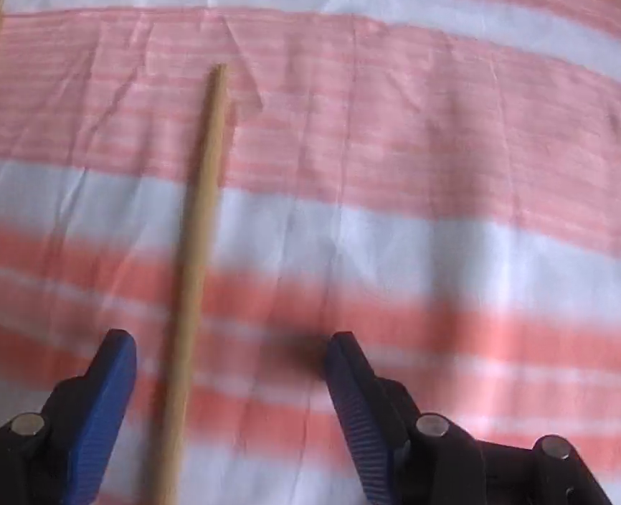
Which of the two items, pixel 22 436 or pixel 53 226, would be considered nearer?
pixel 22 436

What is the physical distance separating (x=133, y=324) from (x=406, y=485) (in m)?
0.094

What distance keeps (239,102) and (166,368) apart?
0.094 m

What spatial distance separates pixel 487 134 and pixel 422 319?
7.1 centimetres

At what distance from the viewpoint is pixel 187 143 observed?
145 mm

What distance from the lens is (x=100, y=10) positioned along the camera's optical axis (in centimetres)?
16.5

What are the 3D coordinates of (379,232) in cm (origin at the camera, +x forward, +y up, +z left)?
(13.6, 0.6, -2.2)

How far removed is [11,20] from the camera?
16.6 cm

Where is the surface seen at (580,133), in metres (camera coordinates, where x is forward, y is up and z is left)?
(0.149, 0.044, -0.111)

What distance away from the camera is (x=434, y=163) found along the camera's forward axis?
0.469 feet

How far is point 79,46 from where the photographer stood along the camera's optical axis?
0.159 meters

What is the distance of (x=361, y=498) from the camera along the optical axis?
0.372 ft

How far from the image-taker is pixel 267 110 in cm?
14.9

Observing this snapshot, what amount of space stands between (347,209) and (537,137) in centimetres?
8.1

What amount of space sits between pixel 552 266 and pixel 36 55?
0.748 ft

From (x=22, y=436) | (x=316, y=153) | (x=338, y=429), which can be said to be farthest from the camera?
(x=316, y=153)

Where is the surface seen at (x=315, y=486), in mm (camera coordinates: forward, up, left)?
(115, -67, -4)

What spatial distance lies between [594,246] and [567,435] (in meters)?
0.065

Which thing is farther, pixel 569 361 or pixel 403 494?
pixel 569 361

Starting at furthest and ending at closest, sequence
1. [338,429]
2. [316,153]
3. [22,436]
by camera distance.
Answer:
[316,153] > [338,429] > [22,436]

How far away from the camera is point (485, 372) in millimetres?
121

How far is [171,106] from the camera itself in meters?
0.150
